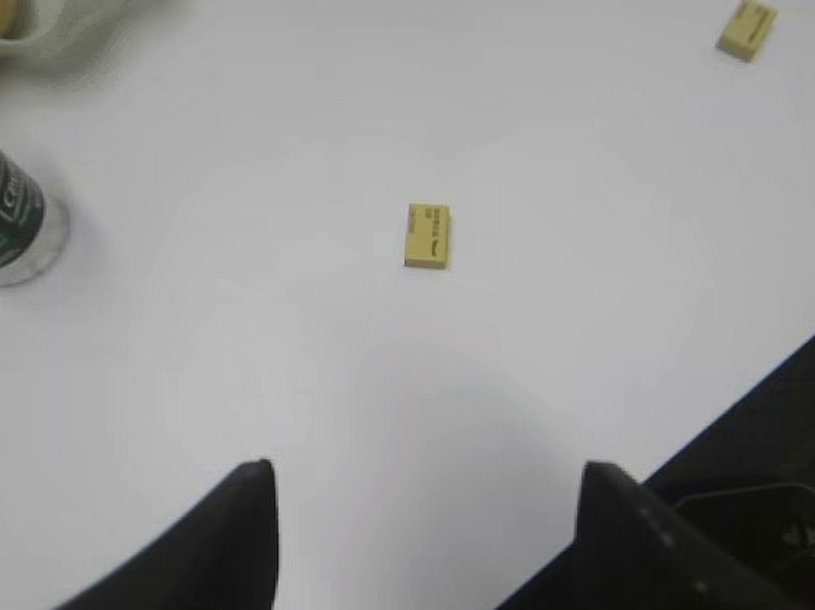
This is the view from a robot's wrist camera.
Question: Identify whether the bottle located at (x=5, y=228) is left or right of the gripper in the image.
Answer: Left

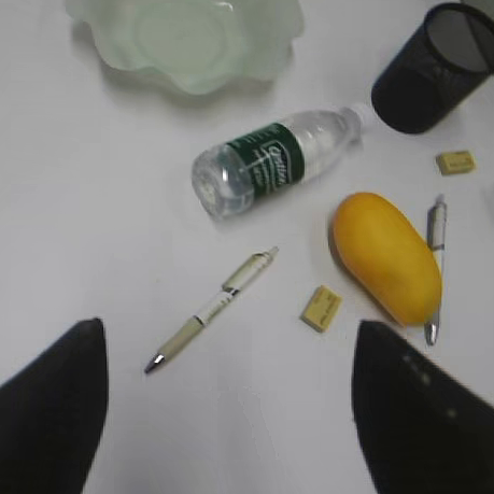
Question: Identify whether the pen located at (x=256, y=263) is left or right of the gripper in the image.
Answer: Right

